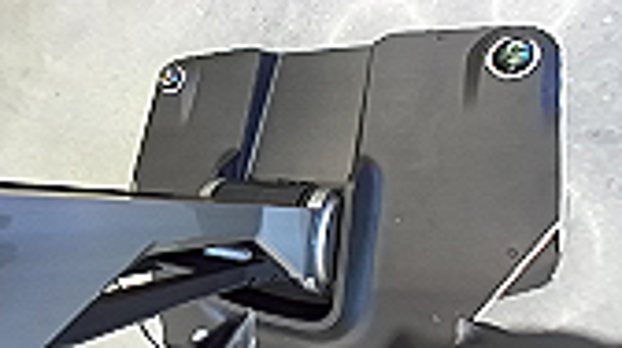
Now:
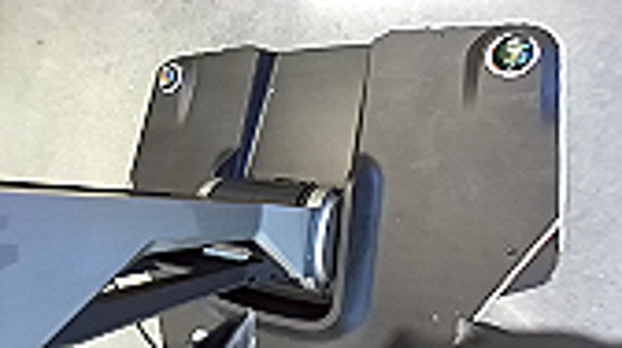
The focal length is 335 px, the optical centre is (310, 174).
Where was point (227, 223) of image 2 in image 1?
[228, 223]
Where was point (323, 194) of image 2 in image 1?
[324, 196]
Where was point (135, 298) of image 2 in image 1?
[136, 298]
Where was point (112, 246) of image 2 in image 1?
[115, 243]
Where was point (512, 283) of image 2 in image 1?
[513, 284]
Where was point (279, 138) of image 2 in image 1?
[281, 139]
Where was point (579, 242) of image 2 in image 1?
[581, 244]
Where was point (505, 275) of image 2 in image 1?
[505, 276]
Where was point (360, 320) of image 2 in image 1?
[360, 320]
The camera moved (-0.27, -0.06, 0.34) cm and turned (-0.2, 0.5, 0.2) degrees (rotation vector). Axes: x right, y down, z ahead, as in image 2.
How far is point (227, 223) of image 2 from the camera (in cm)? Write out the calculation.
In image 1: (228, 223)
Lens distortion: small
Corrected for the turn = (228, 223) rotated by (0.2, -0.5, -0.2) degrees = (225, 222)
Disparity in x = 225 − 227 = -2 px, too small to triangulate
Depth ≈ 24.8 cm
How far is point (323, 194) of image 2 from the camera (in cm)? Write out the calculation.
In image 1: (324, 196)
Lens distortion: small
Corrected for the turn = (324, 196) rotated by (0.2, -0.5, -0.2) degrees = (321, 195)
Disparity in x = 321 − 323 = -2 px, too small to triangulate
Depth ≈ 37.3 cm
